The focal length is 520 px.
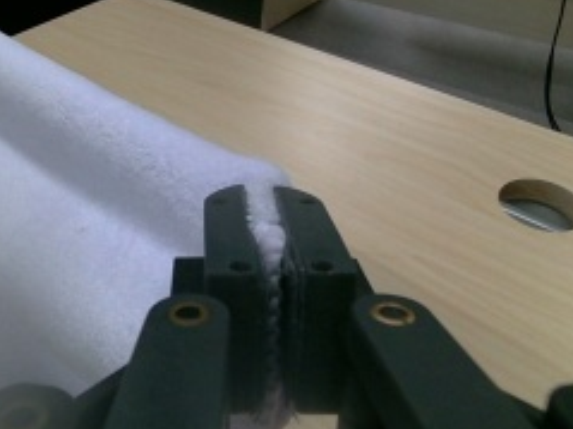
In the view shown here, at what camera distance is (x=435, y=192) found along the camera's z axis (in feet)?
1.196

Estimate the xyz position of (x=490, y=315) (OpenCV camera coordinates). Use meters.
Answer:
(0.106, 0.053, 0.295)

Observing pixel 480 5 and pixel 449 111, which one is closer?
pixel 449 111

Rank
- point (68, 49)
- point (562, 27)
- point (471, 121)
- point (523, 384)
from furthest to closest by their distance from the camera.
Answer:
1. point (562, 27)
2. point (68, 49)
3. point (471, 121)
4. point (523, 384)

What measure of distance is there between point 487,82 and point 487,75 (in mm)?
40

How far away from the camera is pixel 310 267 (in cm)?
8.1

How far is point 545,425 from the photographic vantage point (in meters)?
0.059

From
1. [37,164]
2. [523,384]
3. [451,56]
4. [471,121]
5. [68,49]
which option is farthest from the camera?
[451,56]

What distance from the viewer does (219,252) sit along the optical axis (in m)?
0.084

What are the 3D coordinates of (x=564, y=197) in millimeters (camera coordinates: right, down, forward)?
(179, -11, 367)

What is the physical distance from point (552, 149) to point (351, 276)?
0.369 meters

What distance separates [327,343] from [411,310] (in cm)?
1.4

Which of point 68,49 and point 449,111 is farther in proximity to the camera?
point 68,49

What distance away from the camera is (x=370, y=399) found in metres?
0.071

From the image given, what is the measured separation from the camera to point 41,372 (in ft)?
0.840

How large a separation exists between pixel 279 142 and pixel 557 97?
1363 mm

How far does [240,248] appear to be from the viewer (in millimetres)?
85

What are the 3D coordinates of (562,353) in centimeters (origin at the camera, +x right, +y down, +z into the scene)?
(13.4, 6.8, 28.0)

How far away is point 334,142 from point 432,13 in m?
1.218

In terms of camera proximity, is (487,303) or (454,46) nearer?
(487,303)

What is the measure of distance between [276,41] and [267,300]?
0.488 meters

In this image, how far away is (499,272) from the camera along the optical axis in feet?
1.039

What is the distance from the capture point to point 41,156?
0.176 metres
